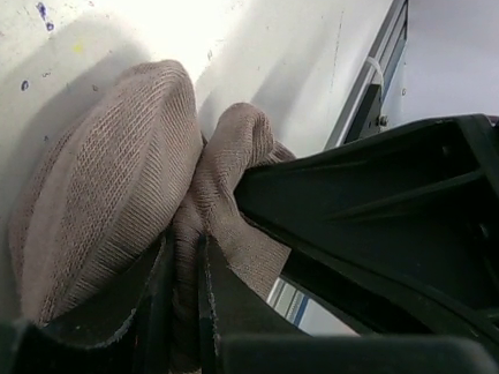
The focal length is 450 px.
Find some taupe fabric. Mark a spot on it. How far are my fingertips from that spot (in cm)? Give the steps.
Where the fingertips would meet: at (185, 242), depth ~ 14.9 cm
Taupe fabric: at (108, 186), depth ~ 10.4 cm
Forward = object depth - fingertip depth = 10.4 - 14.9 = -4.5 cm
Right of the fingertips ~ -1.6 cm
Down from the fingertips ~ -1.8 cm
Straight-line distance = sqrt(forward**2 + right**2 + down**2) = sqrt((-4.5)**2 + (-1.6)**2 + (-1.8)**2) = 5.1 cm
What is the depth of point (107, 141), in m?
0.104
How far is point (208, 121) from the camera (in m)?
0.170
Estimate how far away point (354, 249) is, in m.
0.134
